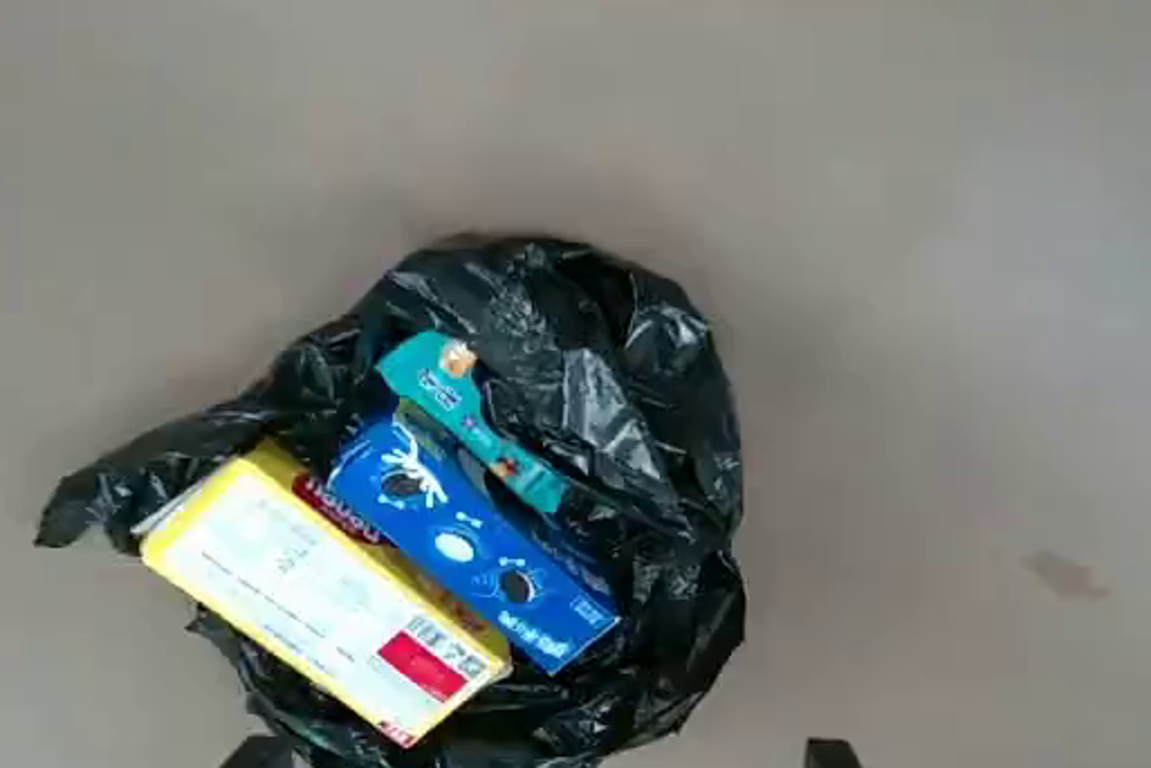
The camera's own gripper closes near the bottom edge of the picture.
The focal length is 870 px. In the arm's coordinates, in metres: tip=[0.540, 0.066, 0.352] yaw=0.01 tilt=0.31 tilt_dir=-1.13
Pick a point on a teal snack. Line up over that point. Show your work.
Teal snack: pixel (467, 421)
Spot straight below the gripper: (514, 350)
Offset right in the picture ≈ -0.025 m
Offset up in the picture ≈ -0.047 m
Picture right, in the arm's axes = (cos(yaw), sin(yaw)) = (cos(0.01), sin(0.01)) = (1.000, 0.010)
Picture up, in the arm's axes = (-sin(yaw), cos(yaw)) = (-0.010, 1.000)
Move = offset right × picture right + offset up × picture up = -0.025 × (1.000, 0.010) + (-0.047) × (-0.010, 1.000) = (-0.025, -0.047) m
Target = tip + move = (0.540, 0.066) + (-0.025, -0.047) = (0.515, 0.019) m
Length of the move = √((-0.025)² + (-0.047)²) = 0.053 m
Already lined up (within 0.02 m)? 0.053 ≥ 0.02, so no
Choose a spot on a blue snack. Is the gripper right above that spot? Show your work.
Blue snack: pixel (467, 542)
Spot straight below the gripper: (514, 350)
Offset right in the picture ≈ -0.030 m
Offset up in the picture ≈ -0.114 m
Picture right, in the arm's axes = (cos(yaw), sin(yaw)) = (cos(0.01), sin(0.01)) = (1.000, 0.010)
Picture up, in the arm's axes = (-sin(yaw), cos(yaw)) = (-0.010, 1.000)
Move = offset right × picture right + offset up × picture up = -0.030 × (1.000, 0.010) + (-0.114) × (-0.010, 1.000) = (-0.029, -0.114) m
Target = tip + move = (0.540, 0.066) + (-0.029, -0.114) = (0.511, -0.048) m
Length of the move = √((-0.029)² + (-0.114)²) = 0.118 m
Lined up (within 0.02 m)? 0.118 ≥ 0.02, so no
